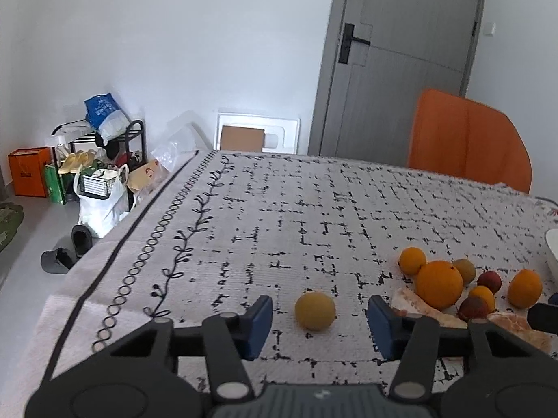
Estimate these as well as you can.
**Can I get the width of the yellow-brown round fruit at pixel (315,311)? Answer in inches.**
1.1 inches

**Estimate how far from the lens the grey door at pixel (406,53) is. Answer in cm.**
144.9 centimetres

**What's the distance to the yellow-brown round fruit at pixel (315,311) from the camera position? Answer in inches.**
7.7 inches

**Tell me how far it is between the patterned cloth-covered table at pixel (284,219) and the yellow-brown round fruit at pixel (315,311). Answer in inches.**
5.5 inches

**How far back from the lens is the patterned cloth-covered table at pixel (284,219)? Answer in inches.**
12.4 inches

